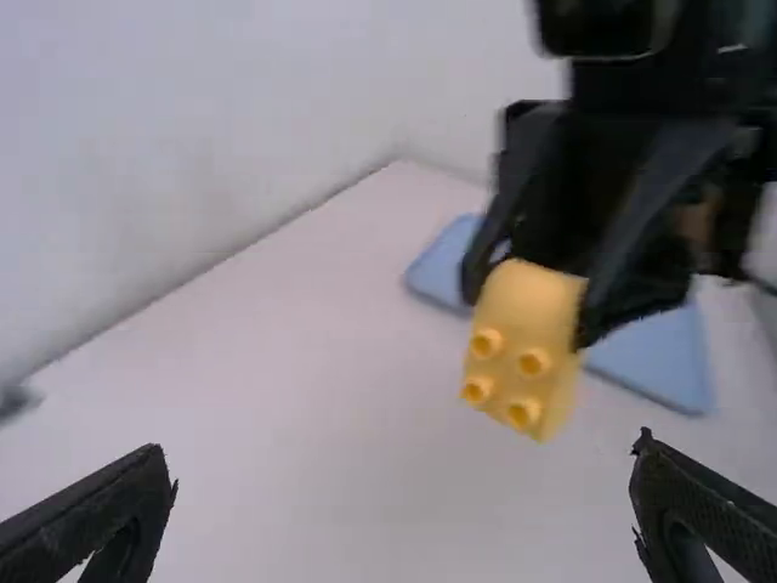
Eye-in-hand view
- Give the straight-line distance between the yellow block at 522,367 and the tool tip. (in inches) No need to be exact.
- Distance is 2 inches.
